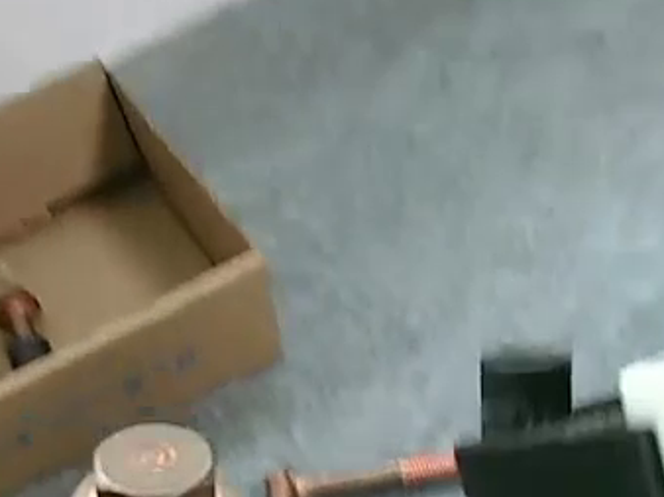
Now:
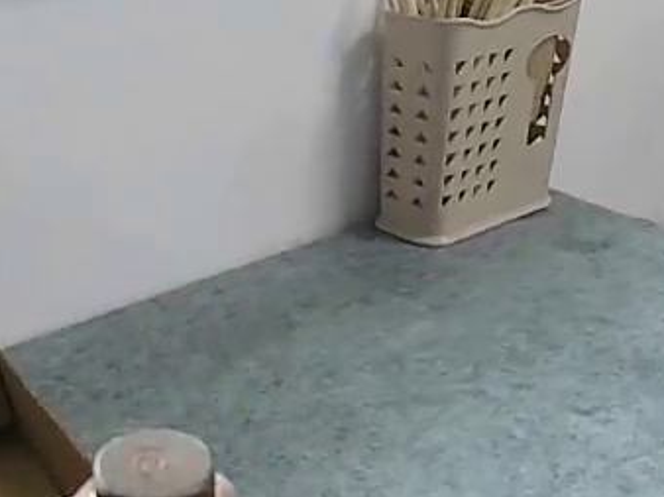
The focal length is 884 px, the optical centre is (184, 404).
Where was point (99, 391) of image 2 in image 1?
[234, 109]
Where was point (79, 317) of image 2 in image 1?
[205, 7]
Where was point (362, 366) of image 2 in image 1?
[558, 52]
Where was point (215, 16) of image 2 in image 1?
out of view
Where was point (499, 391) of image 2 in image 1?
out of view
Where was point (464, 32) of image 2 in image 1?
out of view
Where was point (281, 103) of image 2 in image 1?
out of view
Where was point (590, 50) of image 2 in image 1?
out of view
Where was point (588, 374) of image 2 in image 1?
out of view
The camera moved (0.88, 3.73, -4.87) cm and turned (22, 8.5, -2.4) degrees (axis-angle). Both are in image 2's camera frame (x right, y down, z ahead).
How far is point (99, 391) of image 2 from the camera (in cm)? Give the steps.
Same point in image 1: (234, 109)
Lens distortion: small
Corrected for the turn = (234, 109) rotated by (-22, -8.5, 2.4) degrees = (107, 459)
Shift in y = 459 − 391 = 68 px
Pixels from centre = 459 − 404 = 55 px
Depth = (focal length × move down − pixels from centre × move ahead) / shift = (884 × 3.73 − 55 × (-4.87)) / 68 = (3297.32 − (-267.85)) / 68 = 3565.17 / 68 = 52.4 cm
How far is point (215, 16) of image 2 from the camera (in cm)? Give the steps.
Same point in image 1: out of view, so can't triangulate
Depth ≈ 54.9 cm
